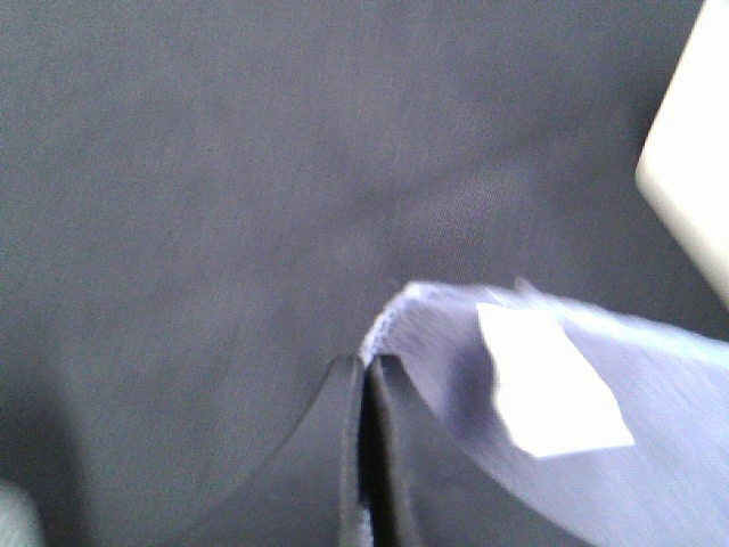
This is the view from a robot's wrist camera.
### Is pixel (392, 390) nearer to the camera than pixel (468, 468), or the other way round?
pixel (468, 468)

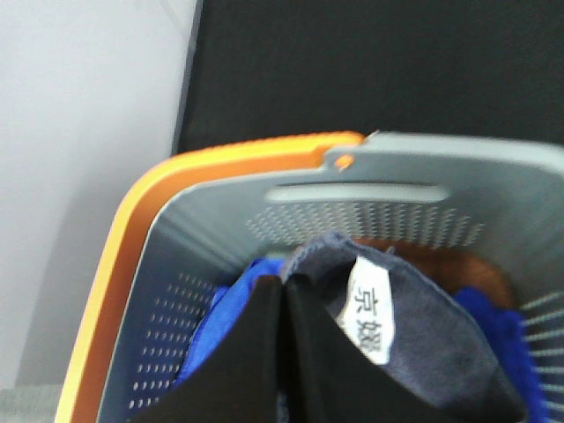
### Is pixel (529, 361) nearer to the camera than pixel (503, 131), or the other way round?
pixel (529, 361)

